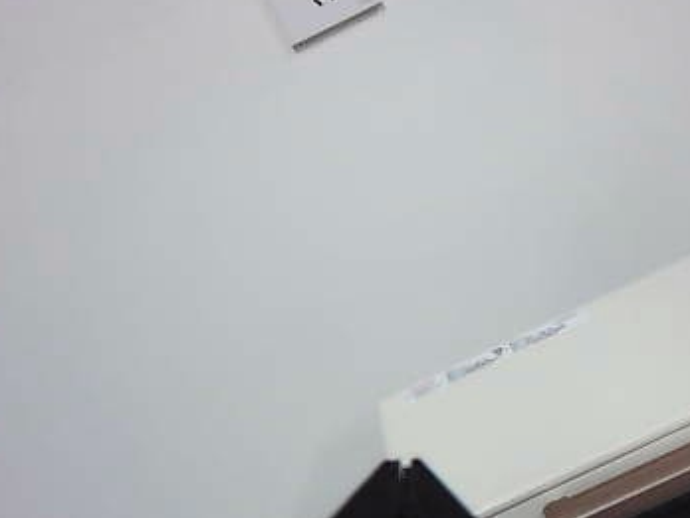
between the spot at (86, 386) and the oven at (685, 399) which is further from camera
the spot at (86, 386)
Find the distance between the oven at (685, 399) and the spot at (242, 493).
52.0 centimetres
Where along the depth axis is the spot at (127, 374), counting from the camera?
85.9 centimetres
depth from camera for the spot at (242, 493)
89.5 centimetres
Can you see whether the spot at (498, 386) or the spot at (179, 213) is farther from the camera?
the spot at (179, 213)
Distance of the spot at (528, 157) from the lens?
81.5 centimetres
